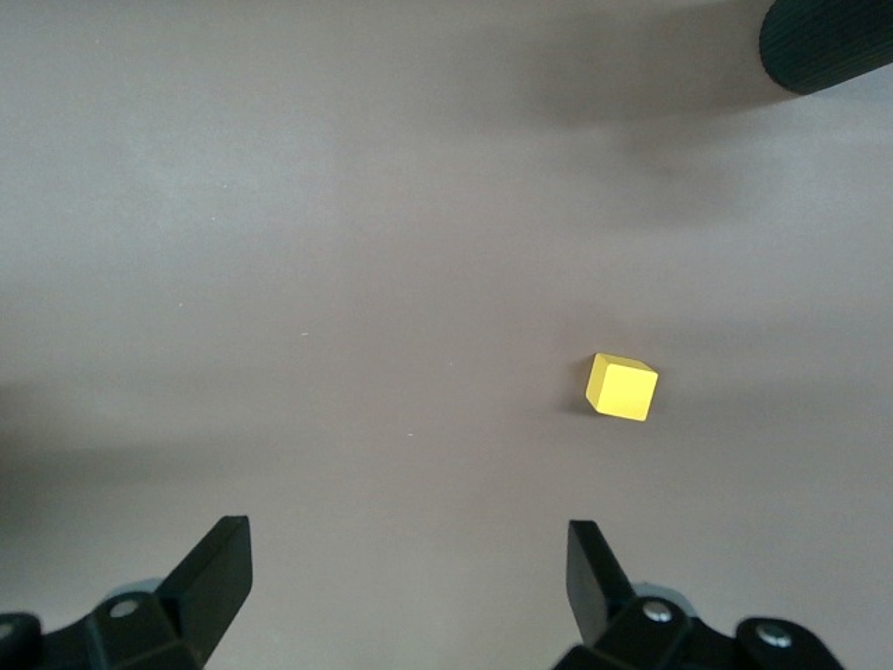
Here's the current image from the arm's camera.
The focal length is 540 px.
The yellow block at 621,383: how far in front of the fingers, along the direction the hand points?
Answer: 13.6 inches
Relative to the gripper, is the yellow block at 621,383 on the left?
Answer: No
